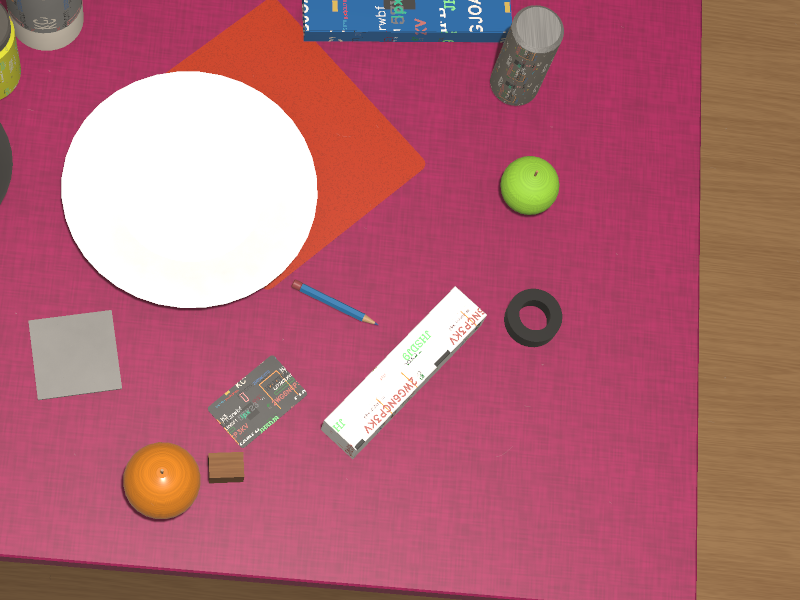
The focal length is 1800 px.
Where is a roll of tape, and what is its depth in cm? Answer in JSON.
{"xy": [541, 303], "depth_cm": 182.4}
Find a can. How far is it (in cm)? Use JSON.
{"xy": [526, 55], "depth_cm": 179.3}
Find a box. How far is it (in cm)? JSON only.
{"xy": [403, 372], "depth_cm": 175.8}
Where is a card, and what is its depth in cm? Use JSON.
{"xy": [257, 401], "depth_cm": 176.9}
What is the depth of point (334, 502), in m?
1.748
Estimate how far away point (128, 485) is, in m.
1.678
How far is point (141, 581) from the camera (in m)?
2.428
